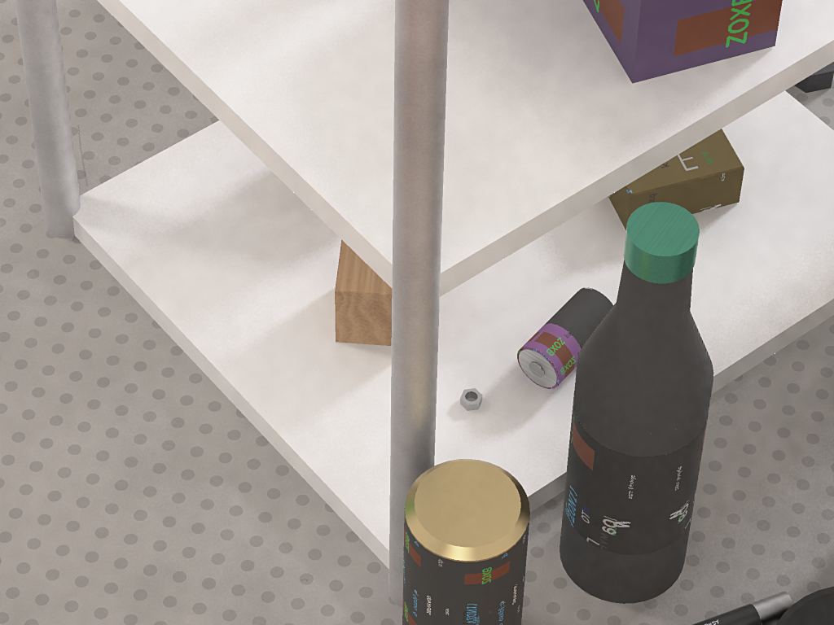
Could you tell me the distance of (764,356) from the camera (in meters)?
1.351

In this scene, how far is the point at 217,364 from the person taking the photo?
132.8 cm

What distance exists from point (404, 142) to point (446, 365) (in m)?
0.328

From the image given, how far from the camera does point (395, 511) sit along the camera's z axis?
3.939 ft

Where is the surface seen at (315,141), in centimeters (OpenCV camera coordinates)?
(-4.3, -7.3, 114.4)

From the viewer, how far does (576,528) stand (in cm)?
123.5

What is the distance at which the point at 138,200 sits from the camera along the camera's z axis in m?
1.397

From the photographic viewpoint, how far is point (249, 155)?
141.9 cm

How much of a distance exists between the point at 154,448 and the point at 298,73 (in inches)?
9.28

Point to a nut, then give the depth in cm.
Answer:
[471, 395], 131.5 cm

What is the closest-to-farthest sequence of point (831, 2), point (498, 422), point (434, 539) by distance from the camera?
point (434, 539), point (831, 2), point (498, 422)

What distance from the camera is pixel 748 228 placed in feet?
4.563

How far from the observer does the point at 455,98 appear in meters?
1.161

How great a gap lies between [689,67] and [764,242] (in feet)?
0.758

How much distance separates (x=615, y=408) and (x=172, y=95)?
41.6 centimetres

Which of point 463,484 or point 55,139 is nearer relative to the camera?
point 463,484

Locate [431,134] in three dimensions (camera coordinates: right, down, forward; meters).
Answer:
(0.005, -0.067, 1.010)

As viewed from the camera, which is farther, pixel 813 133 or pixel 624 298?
pixel 813 133
